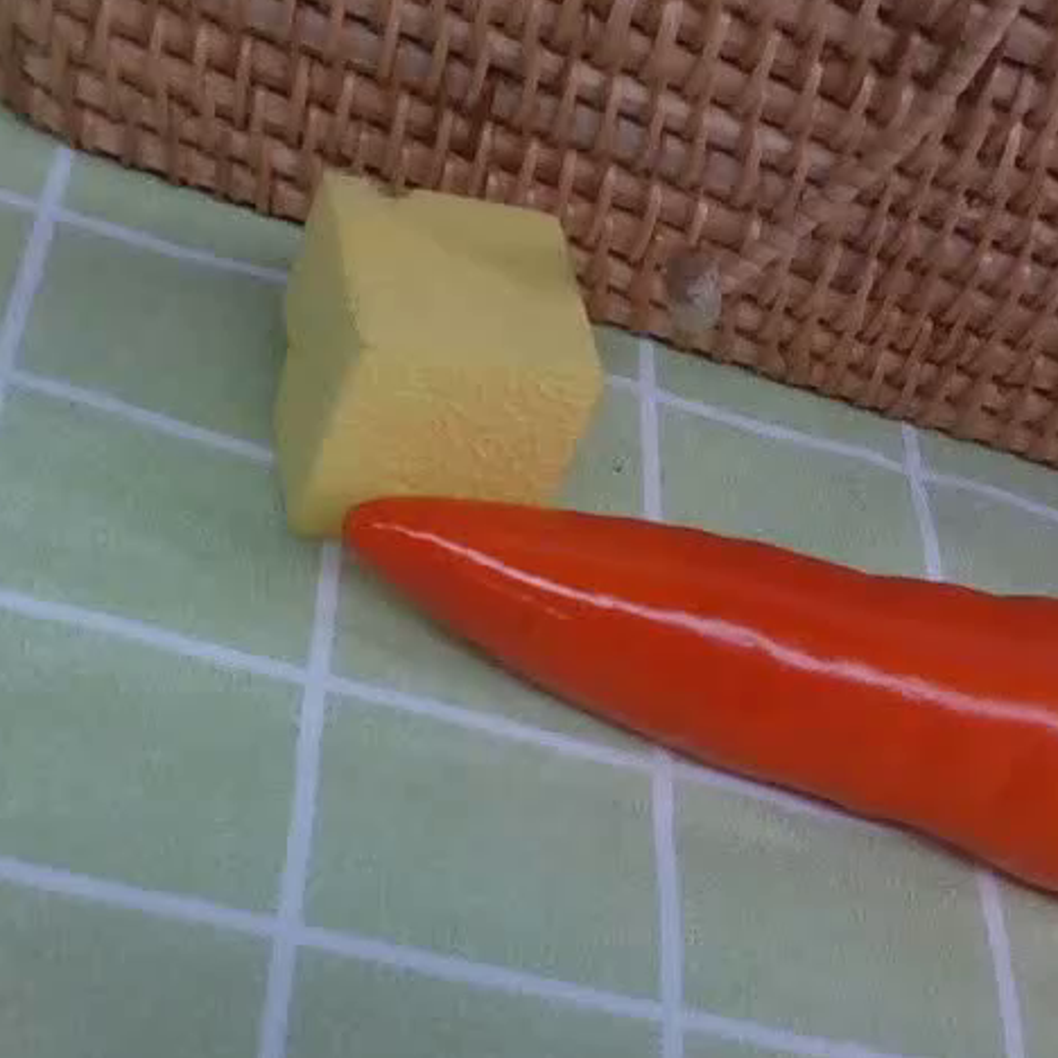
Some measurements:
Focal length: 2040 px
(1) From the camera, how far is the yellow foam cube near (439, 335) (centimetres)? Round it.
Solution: 26 cm.
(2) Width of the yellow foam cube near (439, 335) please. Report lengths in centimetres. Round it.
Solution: 4 cm.
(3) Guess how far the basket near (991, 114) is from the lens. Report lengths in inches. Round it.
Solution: 11 in.
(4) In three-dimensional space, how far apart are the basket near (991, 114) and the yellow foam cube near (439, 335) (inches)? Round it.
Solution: 4 in.
